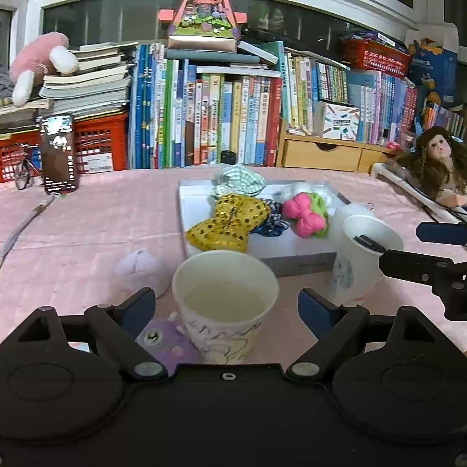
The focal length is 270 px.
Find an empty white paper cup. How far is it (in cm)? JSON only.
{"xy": [227, 305], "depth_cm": 21.3}
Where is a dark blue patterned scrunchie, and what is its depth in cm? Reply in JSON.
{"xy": [272, 223], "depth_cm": 38.0}
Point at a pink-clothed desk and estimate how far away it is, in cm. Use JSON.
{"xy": [87, 244], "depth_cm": 34.0}
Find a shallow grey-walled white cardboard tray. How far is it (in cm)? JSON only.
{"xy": [302, 259], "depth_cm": 30.7}
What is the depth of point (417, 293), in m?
0.302
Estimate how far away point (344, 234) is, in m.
0.258
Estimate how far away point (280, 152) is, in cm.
64.7
